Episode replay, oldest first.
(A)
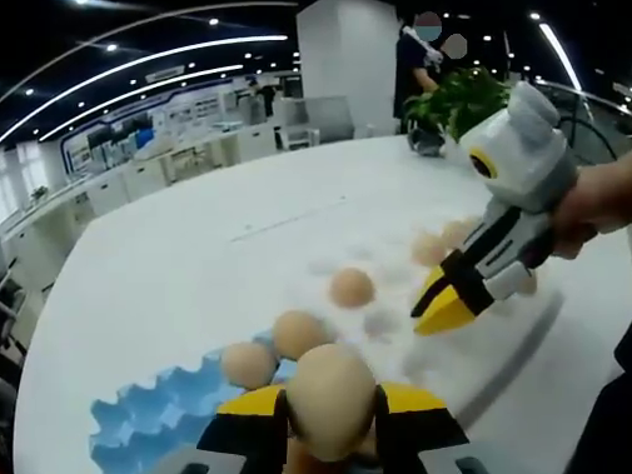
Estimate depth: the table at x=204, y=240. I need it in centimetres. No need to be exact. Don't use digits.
Forty-five centimetres.
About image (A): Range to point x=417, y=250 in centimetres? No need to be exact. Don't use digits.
Twenty-eight centimetres.
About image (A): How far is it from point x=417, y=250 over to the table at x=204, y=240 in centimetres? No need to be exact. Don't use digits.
Thirty-five centimetres.
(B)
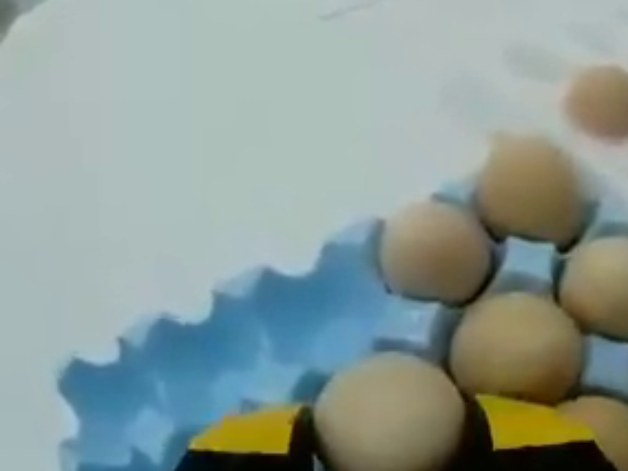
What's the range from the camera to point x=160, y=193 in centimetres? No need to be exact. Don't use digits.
Twenty-eight centimetres.
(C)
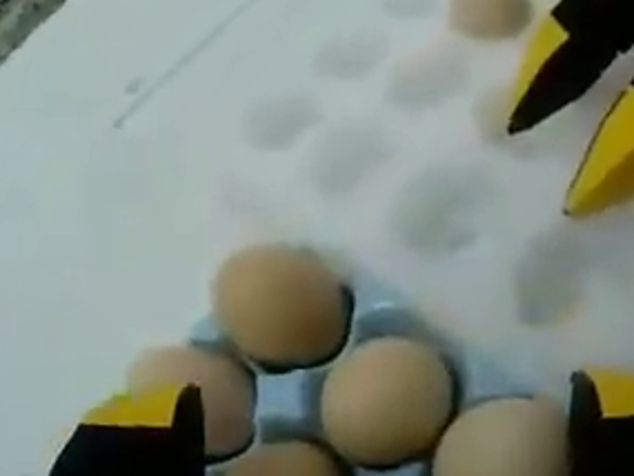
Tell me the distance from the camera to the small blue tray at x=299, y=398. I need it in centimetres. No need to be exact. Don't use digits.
Fifteen centimetres.
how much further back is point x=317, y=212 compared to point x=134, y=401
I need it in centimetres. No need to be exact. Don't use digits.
Nine centimetres.
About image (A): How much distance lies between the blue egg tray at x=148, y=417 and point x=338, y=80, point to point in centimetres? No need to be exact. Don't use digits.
Three hundred fifty-four centimetres.
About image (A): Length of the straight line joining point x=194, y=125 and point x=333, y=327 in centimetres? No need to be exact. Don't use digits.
Three hundred forty-six centimetres.
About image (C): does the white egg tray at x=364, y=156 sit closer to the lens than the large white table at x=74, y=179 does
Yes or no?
Yes.
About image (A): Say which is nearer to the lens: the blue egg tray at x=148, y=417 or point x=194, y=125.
The blue egg tray at x=148, y=417.
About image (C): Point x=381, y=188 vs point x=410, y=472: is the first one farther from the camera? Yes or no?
Yes.
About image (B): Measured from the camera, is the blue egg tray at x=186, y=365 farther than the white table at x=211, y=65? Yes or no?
No.
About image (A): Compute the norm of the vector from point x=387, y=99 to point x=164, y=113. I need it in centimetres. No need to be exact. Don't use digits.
Three hundred seventy-nine centimetres.
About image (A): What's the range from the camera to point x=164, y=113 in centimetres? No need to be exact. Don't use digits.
Three hundred eighty-five centimetres.
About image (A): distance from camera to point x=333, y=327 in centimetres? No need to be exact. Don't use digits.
Twenty-one centimetres.
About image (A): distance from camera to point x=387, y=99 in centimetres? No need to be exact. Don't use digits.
Two hundred fifty-one centimetres.
